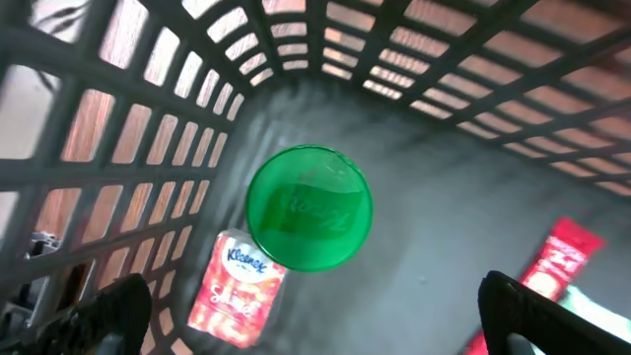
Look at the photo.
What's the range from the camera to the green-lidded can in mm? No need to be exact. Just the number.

162

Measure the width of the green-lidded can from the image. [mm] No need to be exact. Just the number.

64

